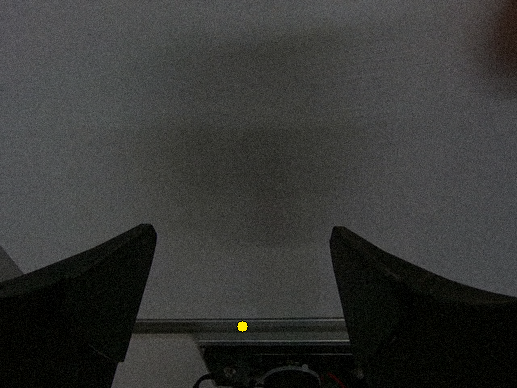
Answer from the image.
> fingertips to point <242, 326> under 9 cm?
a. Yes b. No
b. No
